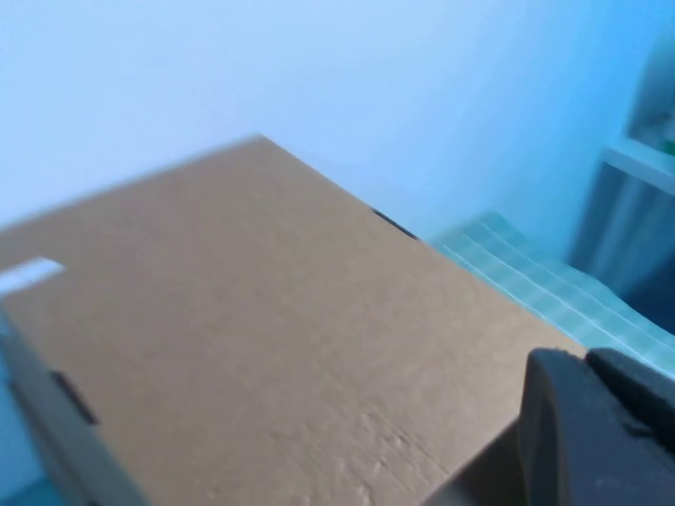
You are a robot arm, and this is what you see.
Q: The shoe box seen at 264,316 or the point at 639,464, farther from camera?
A: shoe box seen at 264,316
Q: What is the distance between the point at 56,430 and the point at 639,464, measured point to point? (Unit: m) Digits only.
A: 0.481
Q: From this vantage point, how far off is the point at 56,430? (Unit: m) Digits only.
A: 0.478
Q: Which object, the point at 365,78 or the point at 12,300, has more distance to the camera?
A: point at 365,78
Q: The shoe box seen at 264,316 is how far from the point at 365,78? (Unit: m) Digits only.
A: 0.348
Q: In this picture, how far from the camera is the point at 133,388? (Unit: m) Digits only.
A: 0.408
